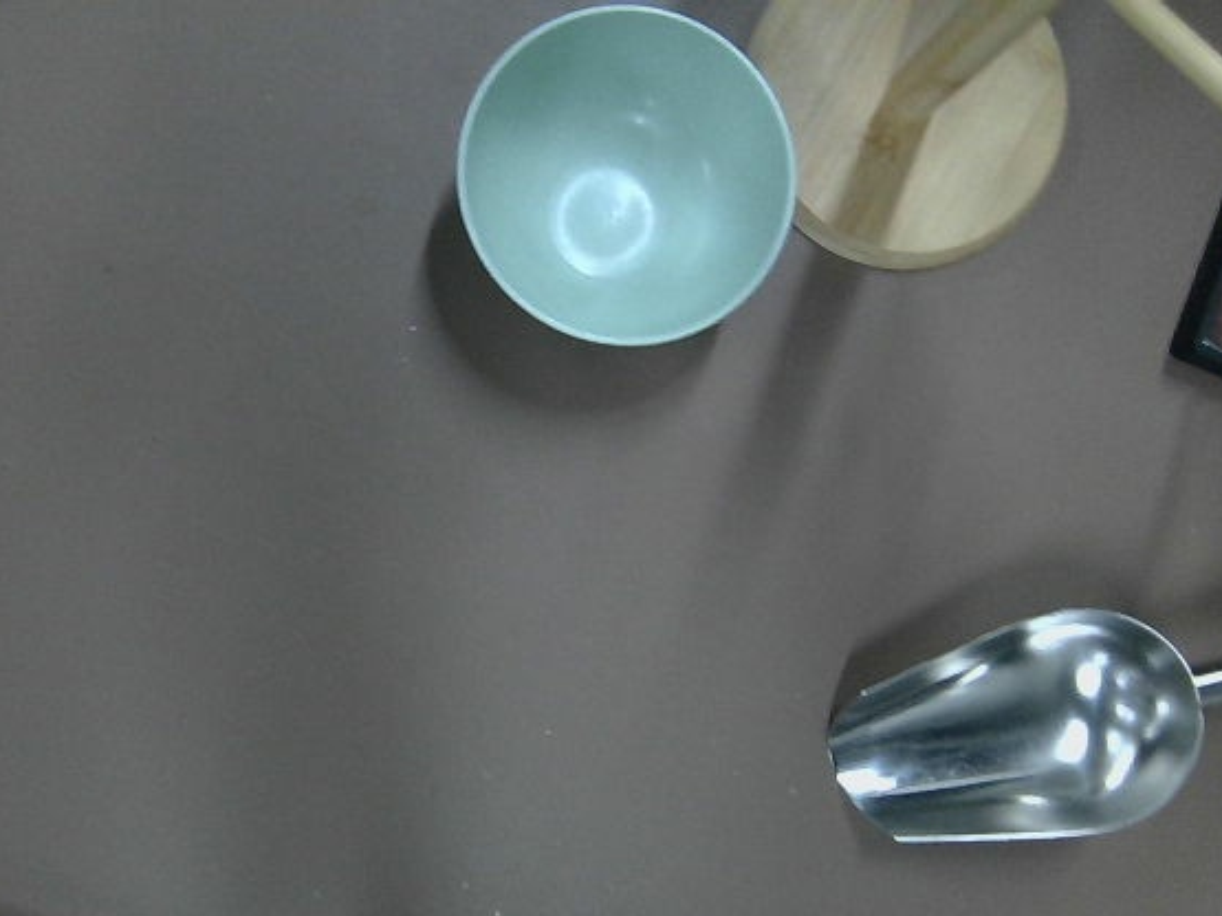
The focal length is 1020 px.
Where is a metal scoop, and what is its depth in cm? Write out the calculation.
Pixel: (1051, 727)
Edges: (828, 734), (1200, 718)
Size in the image = √((1200 − 828)² + (734 − 718)²) = 372 px
Physical size ≈ 15.2 cm
Distance = focal length × physical size ÷ size in the image = 1020 × 15.2 ÷ 372 = 41.7 cm
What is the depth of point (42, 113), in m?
0.435
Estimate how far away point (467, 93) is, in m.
0.450
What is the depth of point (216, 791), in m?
0.441
